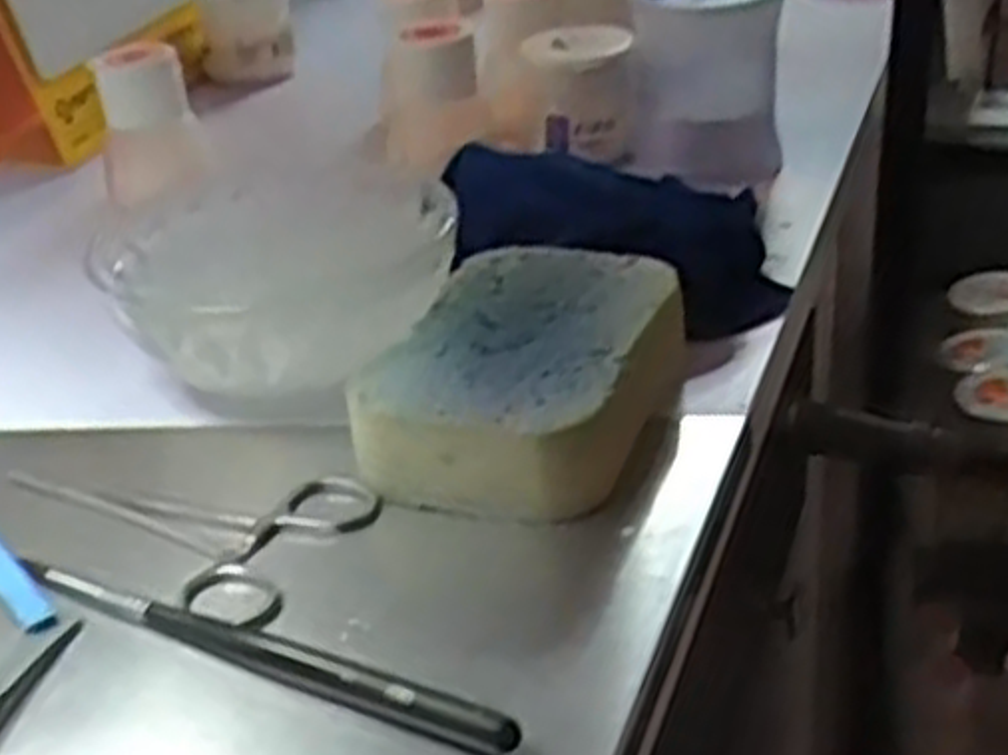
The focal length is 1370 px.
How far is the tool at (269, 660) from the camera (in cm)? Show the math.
Edges: (24, 568), (520, 746)
Physical span parallel to the image plane: about 13.5 cm
Span in pixels = sqrt((520 - 24)^2 + (746 - 568)^2) = 527 px
Depth = focal length * physical span / span in pixels = 1370 * 13.5 / 527 = 35.1 cm
